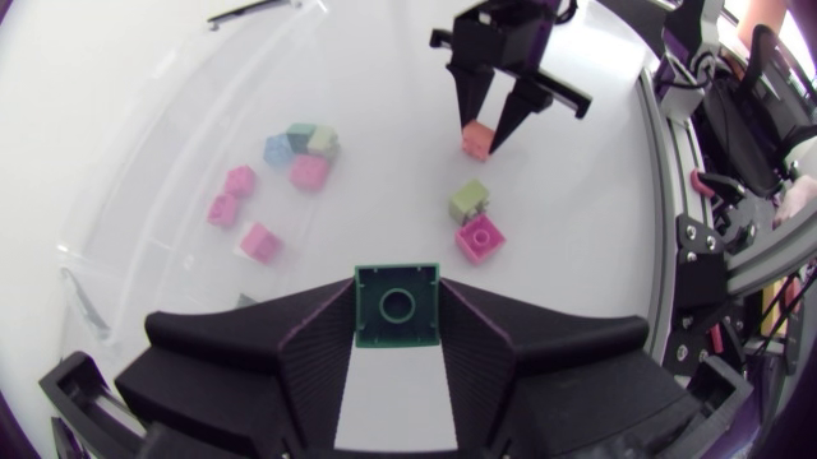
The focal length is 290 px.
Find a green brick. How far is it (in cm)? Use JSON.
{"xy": [469, 199], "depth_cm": 24.0}
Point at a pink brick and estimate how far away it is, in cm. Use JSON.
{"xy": [480, 240], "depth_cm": 24.1}
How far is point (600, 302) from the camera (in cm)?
20.9
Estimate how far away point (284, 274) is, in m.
0.264
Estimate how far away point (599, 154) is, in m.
0.276
